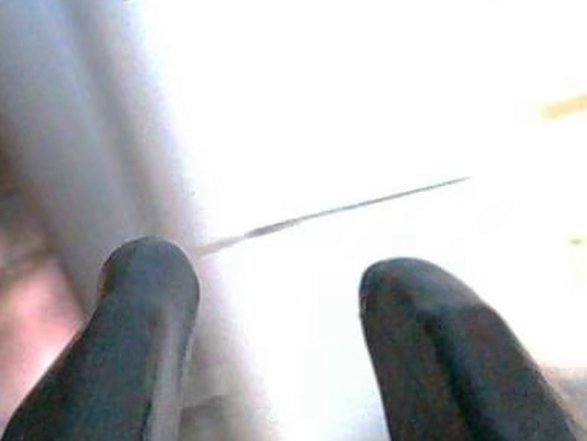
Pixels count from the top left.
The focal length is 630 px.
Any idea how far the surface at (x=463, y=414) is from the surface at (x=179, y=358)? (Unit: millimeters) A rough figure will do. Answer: Approx. 33 mm
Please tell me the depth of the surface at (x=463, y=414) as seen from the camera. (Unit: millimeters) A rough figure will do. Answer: Approx. 66 mm
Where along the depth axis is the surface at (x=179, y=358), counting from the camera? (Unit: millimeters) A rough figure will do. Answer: Approx. 77 mm
